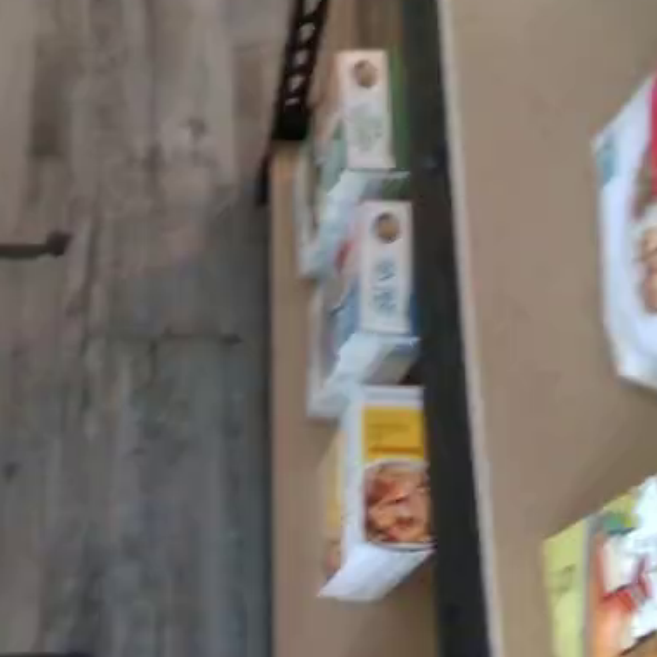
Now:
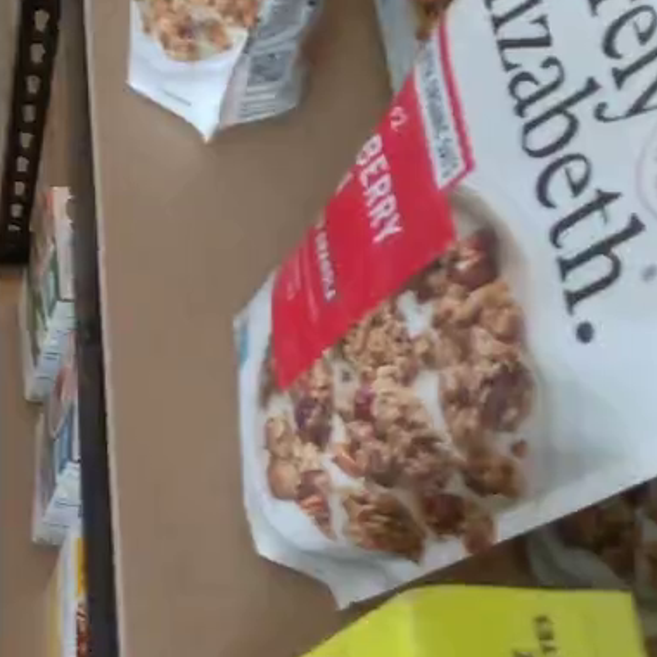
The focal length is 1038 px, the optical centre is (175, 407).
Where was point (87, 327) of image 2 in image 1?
[429, 156]
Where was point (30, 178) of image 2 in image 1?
[312, 46]
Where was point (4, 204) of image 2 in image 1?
[283, 77]
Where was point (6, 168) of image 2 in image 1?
[288, 38]
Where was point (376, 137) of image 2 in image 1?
out of view
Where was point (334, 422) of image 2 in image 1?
out of view
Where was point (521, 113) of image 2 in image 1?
out of view
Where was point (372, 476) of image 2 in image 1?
out of view
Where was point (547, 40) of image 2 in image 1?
out of view
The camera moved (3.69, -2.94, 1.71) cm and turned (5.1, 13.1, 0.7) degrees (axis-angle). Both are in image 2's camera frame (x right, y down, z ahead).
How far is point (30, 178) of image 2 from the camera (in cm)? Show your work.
Match in image 1: (312, 46)
Lens distortion: small
Corrected for the turn = (312, 46) rotated by (-5.1, -13.1, -0.7) degrees = (69, 148)
Parallax in x = 69 - 30 = 39 px
Pixels from centre = 69 - 175 = -106 px
Depth = (focal length * move right - pixels from centre * move ahead) / parallax = (1038 * 3.69 - (-106) * 1.71) / 39 = (3830.22 - (-181.26)) / 39 = 4011.48 / 39 = 102.9 cm
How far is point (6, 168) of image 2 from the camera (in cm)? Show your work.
Match in image 1: (288, 38)
Lens distortion: small
Corrected for the turn = (288, 38) rotated by (-5.1, -13.1, -0.7) degrees = (46, 139)
Parallax in x = 46 - 6 = 40 px
Pixels from centre = 46 - 175 = -129 px
Depth = (focal length * move right - pixels from centre * move ahead) / parallax = (1038 * 3.69 - (-129) * 1.71) / 40 = (3830.22 - (-220.59)) / 40 = 4050.81 / 40 = 101.3 cm
